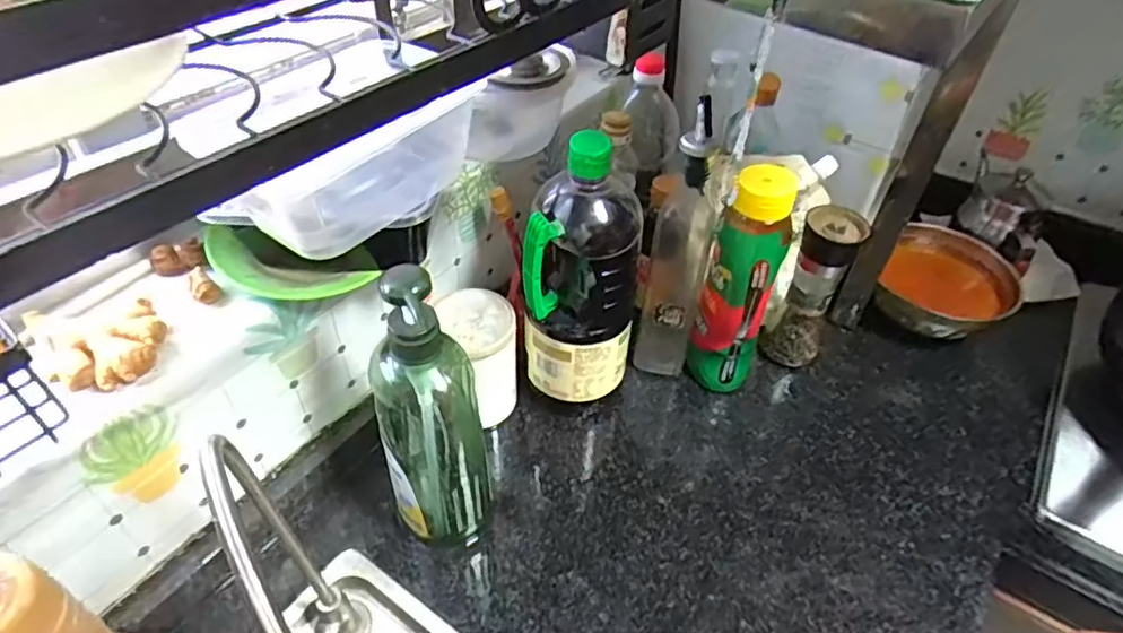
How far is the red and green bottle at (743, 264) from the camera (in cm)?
64.9
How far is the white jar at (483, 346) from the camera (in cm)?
65.5
